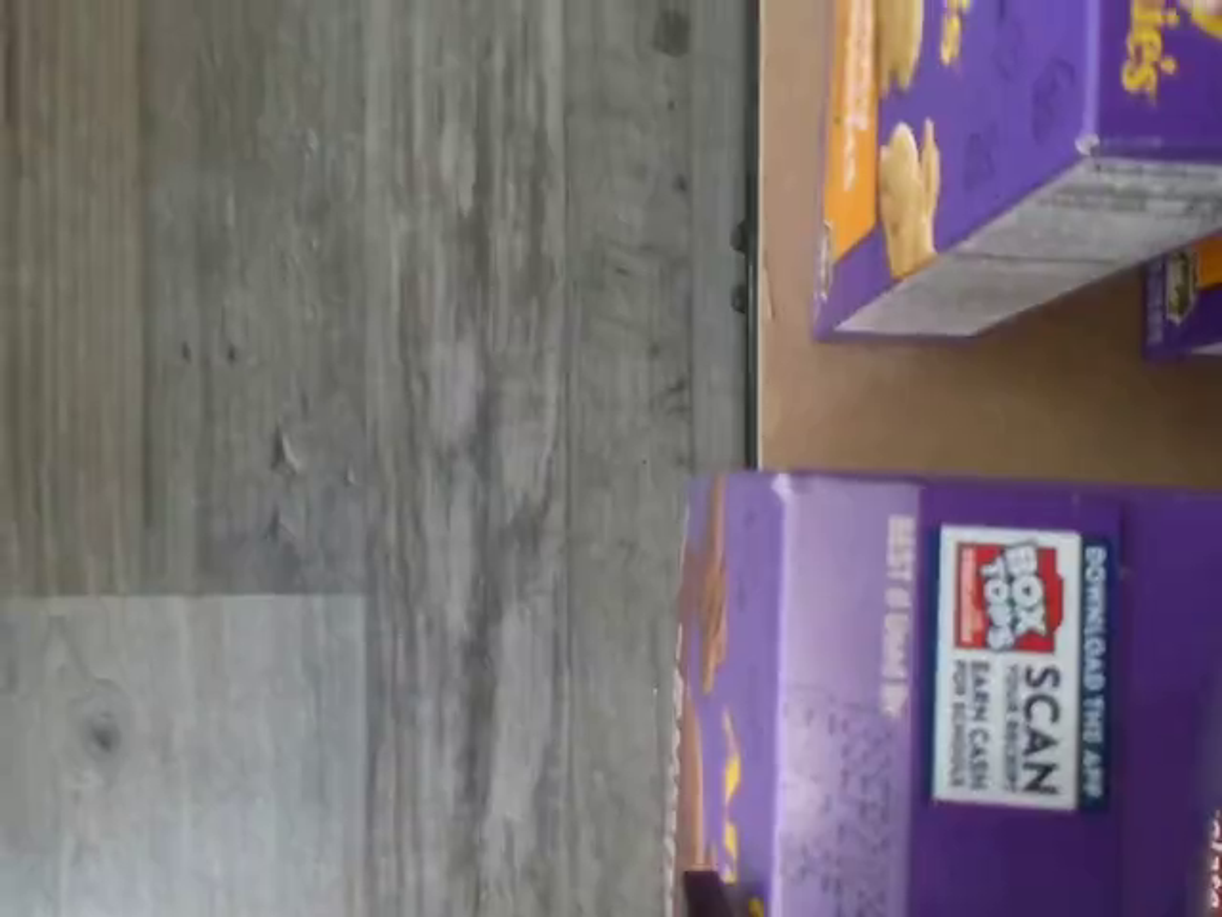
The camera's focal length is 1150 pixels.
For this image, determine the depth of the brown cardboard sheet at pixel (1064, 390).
approx. 36.9 centimeters
